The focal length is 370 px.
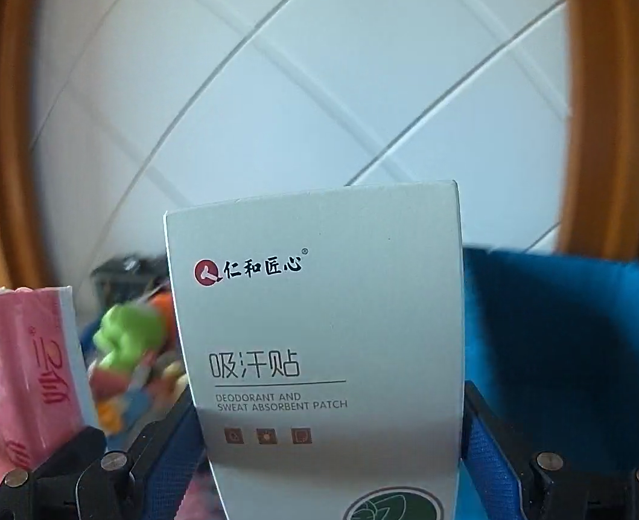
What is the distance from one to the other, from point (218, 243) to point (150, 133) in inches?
34.64

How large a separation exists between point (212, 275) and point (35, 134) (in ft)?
3.89

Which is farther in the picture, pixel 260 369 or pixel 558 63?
pixel 558 63

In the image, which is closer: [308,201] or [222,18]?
[308,201]

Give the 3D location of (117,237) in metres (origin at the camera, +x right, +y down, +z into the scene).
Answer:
(-0.555, -0.068, 0.918)

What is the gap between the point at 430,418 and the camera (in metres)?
0.09

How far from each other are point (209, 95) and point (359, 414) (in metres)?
0.84

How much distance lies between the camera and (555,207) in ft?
2.39

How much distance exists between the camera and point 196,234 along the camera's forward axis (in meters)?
0.09

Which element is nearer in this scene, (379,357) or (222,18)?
(379,357)

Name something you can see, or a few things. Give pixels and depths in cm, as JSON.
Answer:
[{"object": "white sweat-patch box", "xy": [322, 386], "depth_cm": 9.4}]

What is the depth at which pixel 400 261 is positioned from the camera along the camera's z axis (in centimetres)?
9.0

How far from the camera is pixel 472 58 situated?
67.2 centimetres

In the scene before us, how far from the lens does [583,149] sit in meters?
0.60

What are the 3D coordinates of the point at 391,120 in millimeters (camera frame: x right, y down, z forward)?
(151, -301, 751)

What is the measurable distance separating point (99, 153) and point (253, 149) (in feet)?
1.45

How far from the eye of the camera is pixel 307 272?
9.1cm

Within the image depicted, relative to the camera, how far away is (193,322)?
0.10 metres
